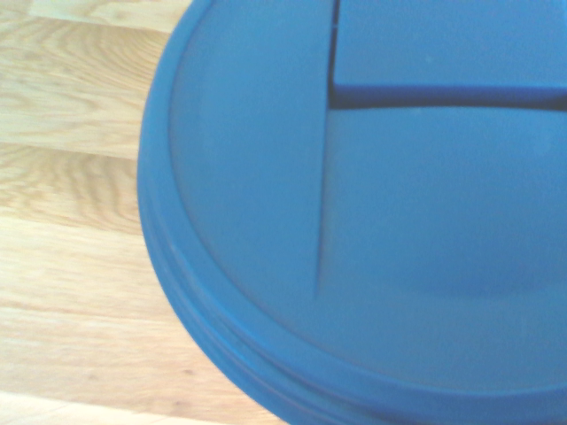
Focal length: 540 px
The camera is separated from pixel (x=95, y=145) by 364 mm.
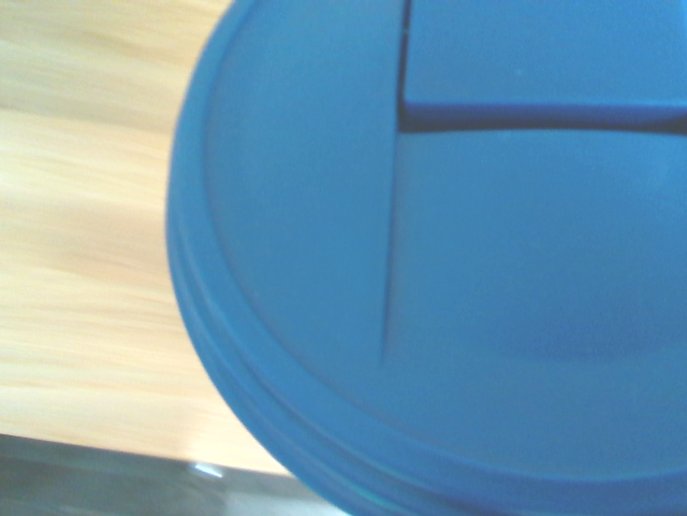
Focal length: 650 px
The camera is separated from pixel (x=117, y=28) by 442 mm.
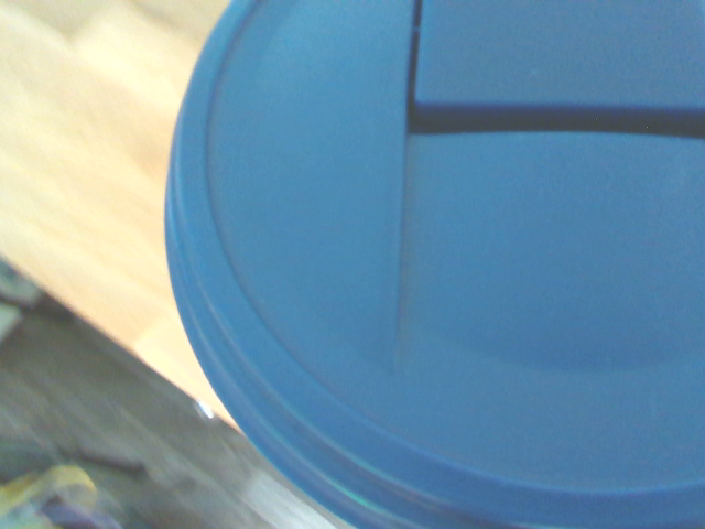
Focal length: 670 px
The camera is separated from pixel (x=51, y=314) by 1424 mm.
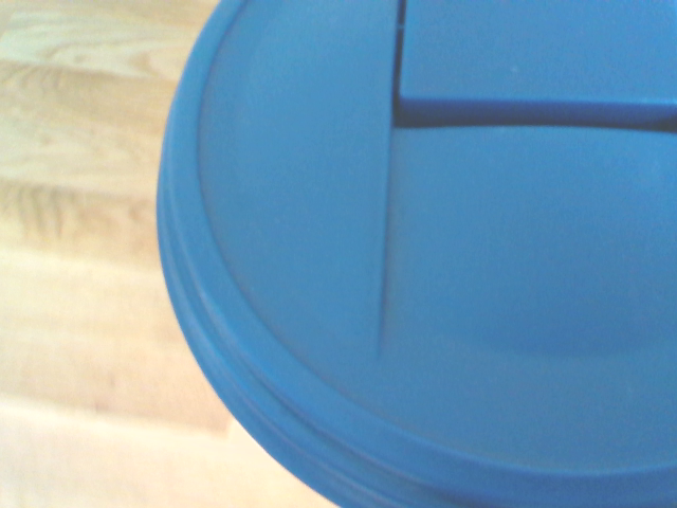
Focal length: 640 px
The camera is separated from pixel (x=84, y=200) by 456 mm.
